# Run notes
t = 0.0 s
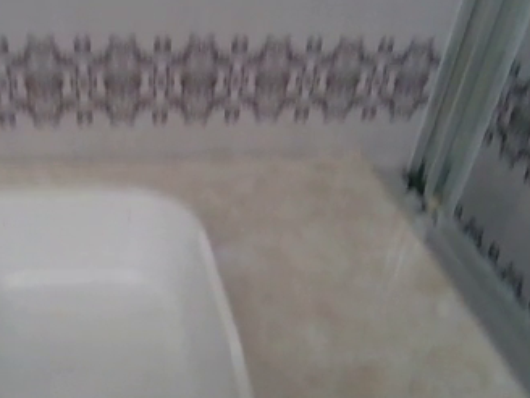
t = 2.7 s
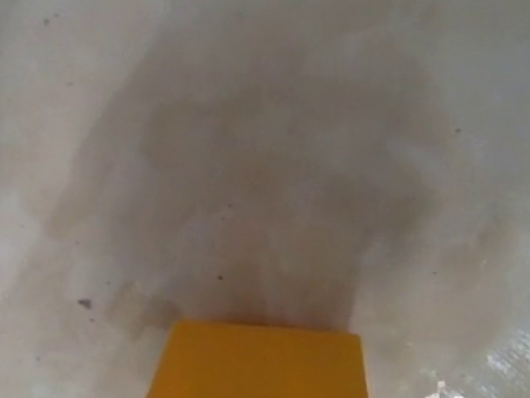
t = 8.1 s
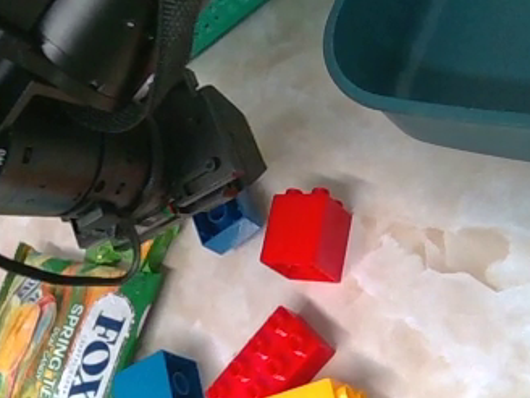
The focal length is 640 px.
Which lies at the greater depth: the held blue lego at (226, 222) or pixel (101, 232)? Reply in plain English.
Of the pair the held blue lego at (226, 222) and pixel (101, 232), the one farther out is the held blue lego at (226, 222).
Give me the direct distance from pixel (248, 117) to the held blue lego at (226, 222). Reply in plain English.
The held blue lego at (226, 222) lies at a distance from pixel (248, 117) of about 9.1 centimeters.
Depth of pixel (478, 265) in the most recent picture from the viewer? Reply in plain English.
By my estimate, pixel (478, 265) in the most recent picture is 30.6 centimeters from the camera.
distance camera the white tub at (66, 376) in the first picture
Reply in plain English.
The estimated depth of the white tub at (66, 376) in the first picture from the camera is 33.3 centimeters.
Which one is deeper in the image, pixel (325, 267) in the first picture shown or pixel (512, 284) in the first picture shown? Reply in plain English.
Of pixel (512, 284) in the first picture shown and pixel (325, 267) in the first picture shown, the one farther from the camera is pixel (512, 284) in the first picture shown.
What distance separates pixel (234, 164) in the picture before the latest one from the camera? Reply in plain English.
Measured from the camera, pixel (234, 164) in the picture before the latest one is 10.4 centimeters away.
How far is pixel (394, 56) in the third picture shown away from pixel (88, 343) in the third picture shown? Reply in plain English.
The distance separating pixel (394, 56) in the third picture shown and pixel (88, 343) in the third picture shown is roughly 24.7 centimeters.
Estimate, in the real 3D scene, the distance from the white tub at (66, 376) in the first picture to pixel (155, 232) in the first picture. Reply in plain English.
The distance separating the white tub at (66, 376) in the first picture and pixel (155, 232) in the first picture is roughly 9.8 centimeters.
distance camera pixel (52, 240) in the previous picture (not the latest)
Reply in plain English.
Measured from the camera, pixel (52, 240) in the previous picture (not the latest) is 11.1 centimeters away.
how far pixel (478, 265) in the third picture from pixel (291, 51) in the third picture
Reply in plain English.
The estimated distance from pixel (291, 51) in the third picture to pixel (478, 265) in the third picture is 19.3 centimeters.
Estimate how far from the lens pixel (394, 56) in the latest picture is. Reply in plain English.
In camera coordinates, pixel (394, 56) in the latest picture has a depth of 36.2 centimeters.
